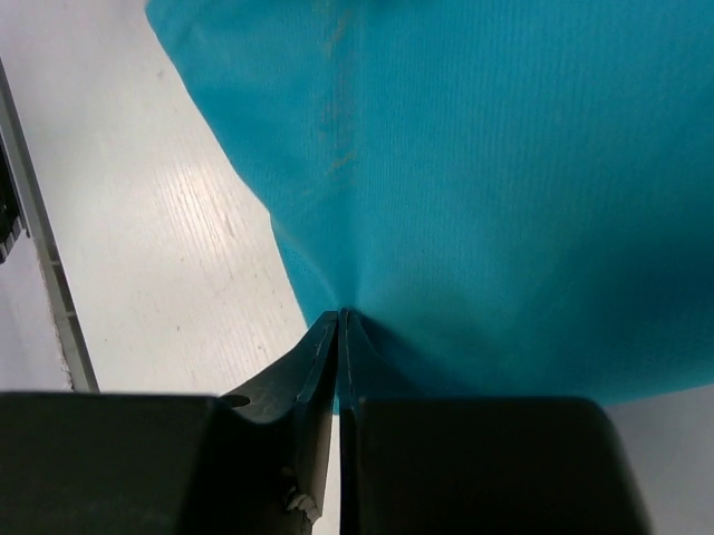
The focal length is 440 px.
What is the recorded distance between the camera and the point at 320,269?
0.502 ft

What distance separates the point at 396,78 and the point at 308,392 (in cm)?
9.7

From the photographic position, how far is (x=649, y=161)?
0.331 ft

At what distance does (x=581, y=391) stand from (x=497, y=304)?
0.102 feet

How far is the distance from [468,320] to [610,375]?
38 millimetres

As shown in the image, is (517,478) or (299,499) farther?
(299,499)

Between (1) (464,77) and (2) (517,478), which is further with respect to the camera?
(1) (464,77)

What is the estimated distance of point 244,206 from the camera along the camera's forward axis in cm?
20.8

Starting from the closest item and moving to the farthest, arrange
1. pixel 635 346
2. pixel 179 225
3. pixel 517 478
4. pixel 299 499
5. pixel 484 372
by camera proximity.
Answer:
pixel 517 478 < pixel 299 499 < pixel 635 346 < pixel 484 372 < pixel 179 225

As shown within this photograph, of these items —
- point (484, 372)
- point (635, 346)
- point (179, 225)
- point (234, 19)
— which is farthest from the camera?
point (179, 225)

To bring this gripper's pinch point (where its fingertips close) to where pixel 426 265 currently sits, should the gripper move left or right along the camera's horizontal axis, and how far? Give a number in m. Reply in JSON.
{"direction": "right", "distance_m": 0.027}

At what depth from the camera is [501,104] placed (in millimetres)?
116

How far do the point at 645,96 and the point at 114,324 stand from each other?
0.326 metres

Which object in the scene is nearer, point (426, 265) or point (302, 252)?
point (426, 265)

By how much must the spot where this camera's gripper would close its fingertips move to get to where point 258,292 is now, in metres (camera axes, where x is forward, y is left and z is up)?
(0.058, 0.041, 0.008)

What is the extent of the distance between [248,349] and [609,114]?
178mm

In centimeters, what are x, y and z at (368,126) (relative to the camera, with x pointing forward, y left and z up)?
(13.9, -0.4, 4.7)

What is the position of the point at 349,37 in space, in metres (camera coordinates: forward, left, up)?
(0.136, 0.002, 0.074)

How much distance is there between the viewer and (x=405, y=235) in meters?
0.134

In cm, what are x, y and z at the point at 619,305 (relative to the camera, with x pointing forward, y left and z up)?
(10.7, -6.5, -0.8)

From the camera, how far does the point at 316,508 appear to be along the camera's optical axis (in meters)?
0.079

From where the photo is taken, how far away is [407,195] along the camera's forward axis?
0.133 meters

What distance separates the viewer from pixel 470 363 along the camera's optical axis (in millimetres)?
128

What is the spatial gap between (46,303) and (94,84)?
199 millimetres

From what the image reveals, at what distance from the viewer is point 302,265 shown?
16.0 cm

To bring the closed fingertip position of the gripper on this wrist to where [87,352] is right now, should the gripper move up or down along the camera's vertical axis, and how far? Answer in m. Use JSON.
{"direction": "down", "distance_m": 0.046}

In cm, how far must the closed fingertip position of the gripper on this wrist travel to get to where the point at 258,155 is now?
6.7
